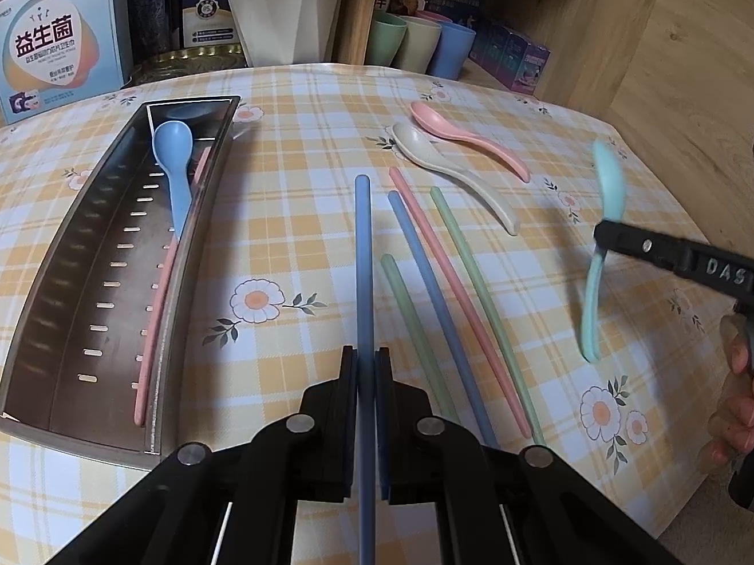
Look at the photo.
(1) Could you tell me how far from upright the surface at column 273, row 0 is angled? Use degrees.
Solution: approx. 15 deg
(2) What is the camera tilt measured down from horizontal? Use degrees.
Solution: approx. 52 deg
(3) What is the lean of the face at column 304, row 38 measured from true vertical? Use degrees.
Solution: approx. 9 deg
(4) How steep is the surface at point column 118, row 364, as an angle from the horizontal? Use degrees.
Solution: approx. 0 deg
